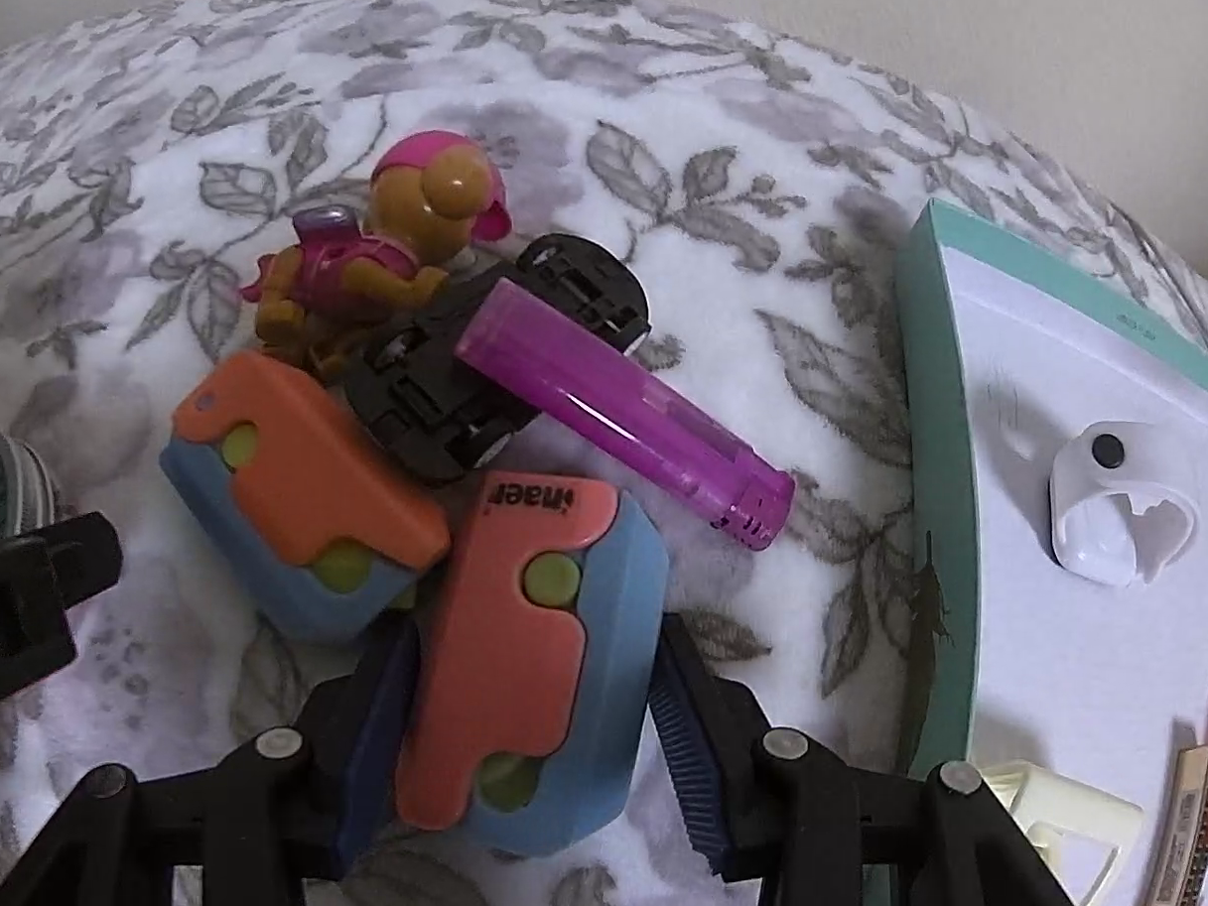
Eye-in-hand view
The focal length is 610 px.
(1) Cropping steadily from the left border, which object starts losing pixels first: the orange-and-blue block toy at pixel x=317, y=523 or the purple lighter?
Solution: The orange-and-blue block toy.
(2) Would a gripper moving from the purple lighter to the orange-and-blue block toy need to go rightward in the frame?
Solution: No.
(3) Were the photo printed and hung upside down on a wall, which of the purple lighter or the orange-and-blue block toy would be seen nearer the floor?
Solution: The purple lighter.
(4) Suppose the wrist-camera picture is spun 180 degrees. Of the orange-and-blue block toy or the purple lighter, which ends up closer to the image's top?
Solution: The orange-and-blue block toy.
